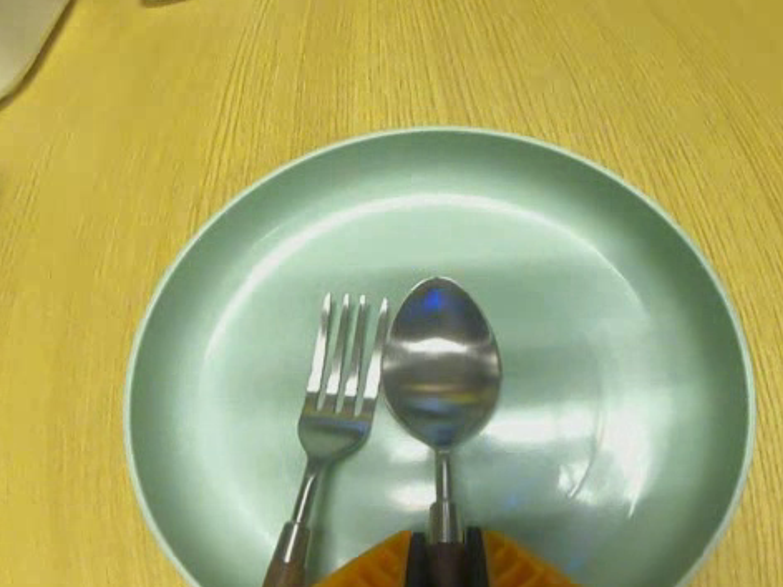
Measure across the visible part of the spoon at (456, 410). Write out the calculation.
Actual span ≈ 3.1 cm
Edge pixels: (390, 410), (493, 410)
Span in the image = 493 − 390 = 103 px
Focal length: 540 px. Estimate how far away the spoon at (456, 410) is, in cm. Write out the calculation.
Distance from the camera = focal length × actual span ÷ span in the image = 540 × 3.1 ÷ 103 = 16.3 cm
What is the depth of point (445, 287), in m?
0.18
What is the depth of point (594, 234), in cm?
18.3
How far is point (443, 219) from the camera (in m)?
0.19
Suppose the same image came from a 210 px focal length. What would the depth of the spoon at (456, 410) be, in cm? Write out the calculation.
Distance from the camera = focal length × actual span ÷ span in the image = 210 × 3.1 ÷ 103 = 6.3 cm
